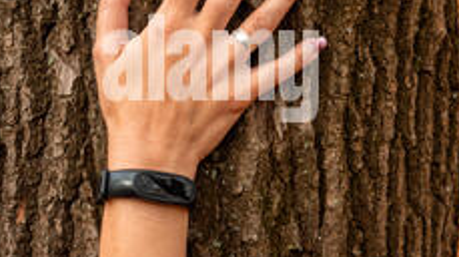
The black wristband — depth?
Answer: 0.465 meters
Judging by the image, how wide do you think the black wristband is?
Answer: 0.018 meters
